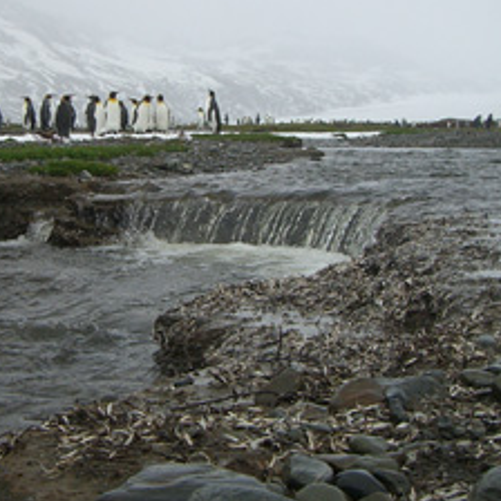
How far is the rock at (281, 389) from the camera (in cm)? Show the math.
Endpoints: (297, 369), (261, 405)
Physical span ≈ 11.0 cm
Span in pixels = √((297 − 261)² + (405 − 369)²) = 51 px
Focal length ≈ 880 px
Depth = focal length × physical span / span in pixels = 880 × 11.0 / 51 = 189.8 cm
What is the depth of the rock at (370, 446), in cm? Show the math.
Endpoints: (347, 443), (389, 446)
Physical span ≈ 7.9 cm
Span in pixels = √((389 − 347)² + (446 − 443)²) = 42 px
Depth = focal length × physical span / span in pixels = 880 × 7.9 / 42 = 165.5 cm
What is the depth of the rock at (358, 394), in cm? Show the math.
Endpoints: (331, 399), (385, 388)
Physical span ≈ 11.7 cm
Span in pixels = √((385 − 331)² + (399 − 388)²) = 55 px
Depth = focal length × physical span / span in pixels = 880 × 11.7 / 55 = 187.2 cm
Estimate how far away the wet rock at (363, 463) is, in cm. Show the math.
Endpoints: (321, 459), (395, 460)
Physical span ≈ 12.9 cm
Span in pixels = √((395 − 321)² + (460 − 459)²) = 74 px
Depth = focal length × physical span / span in pixels = 880 × 12.9 / 74 = 153.4 cm
